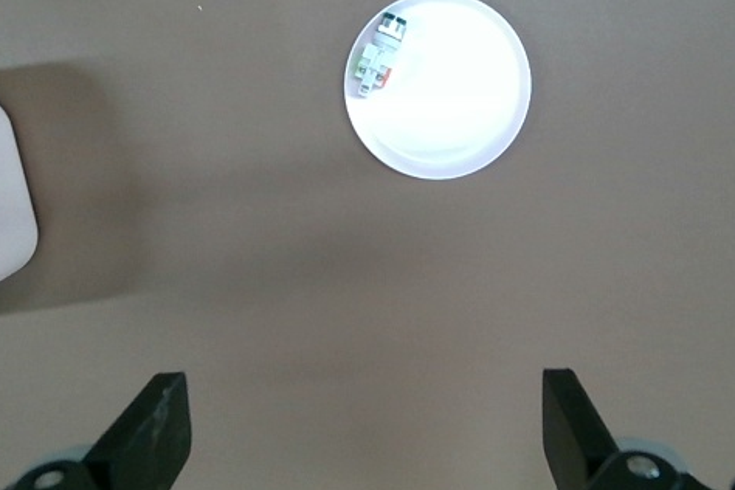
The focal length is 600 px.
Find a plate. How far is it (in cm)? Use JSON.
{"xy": [448, 110], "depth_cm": 61.1}
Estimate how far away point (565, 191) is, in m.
0.623
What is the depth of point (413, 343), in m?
0.650
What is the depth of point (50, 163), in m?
0.629
